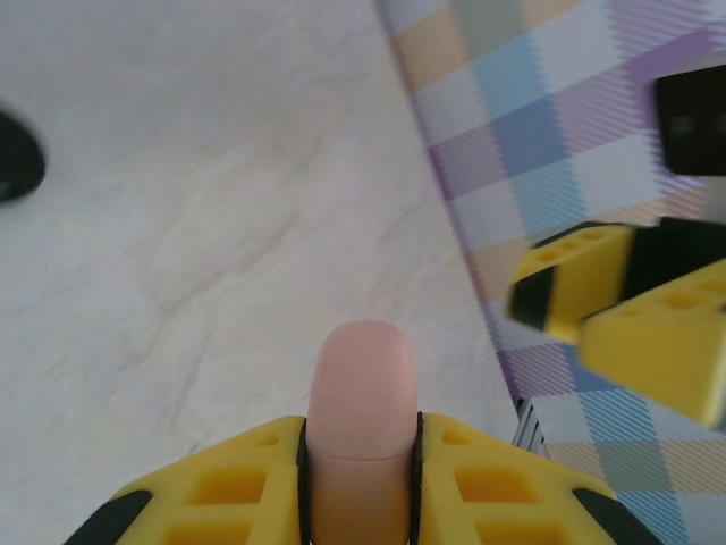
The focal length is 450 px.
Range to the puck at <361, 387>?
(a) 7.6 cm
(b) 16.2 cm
(a) 7.6 cm
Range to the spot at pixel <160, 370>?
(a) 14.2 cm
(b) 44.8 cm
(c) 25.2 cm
(c) 25.2 cm
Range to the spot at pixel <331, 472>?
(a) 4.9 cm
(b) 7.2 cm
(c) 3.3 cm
(b) 7.2 cm
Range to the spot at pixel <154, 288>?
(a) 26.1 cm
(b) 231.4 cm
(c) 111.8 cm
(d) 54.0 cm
(a) 26.1 cm
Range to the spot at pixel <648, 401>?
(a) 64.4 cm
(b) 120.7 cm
(a) 64.4 cm
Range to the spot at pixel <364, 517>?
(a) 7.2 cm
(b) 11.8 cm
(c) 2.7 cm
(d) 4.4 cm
(a) 7.2 cm
